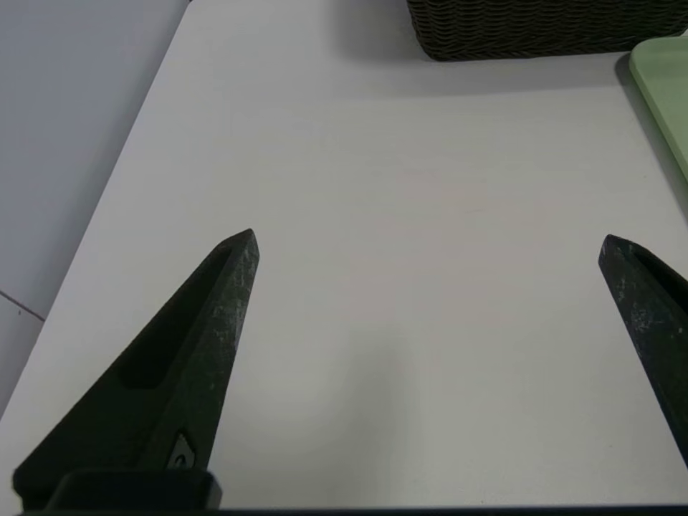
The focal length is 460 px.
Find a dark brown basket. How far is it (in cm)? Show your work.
Position in the image: (467, 29)
Opposite edges: (415, 30), (684, 30)
Apparent span = 684 - 415 = 269 px
Physical span: about 23.2 cm
Depth = focal length * physical span / apparent span = 460 * 23.2 / 269 = 39.7 cm
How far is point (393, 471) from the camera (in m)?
0.229
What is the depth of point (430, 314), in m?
0.276
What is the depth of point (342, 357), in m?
0.264
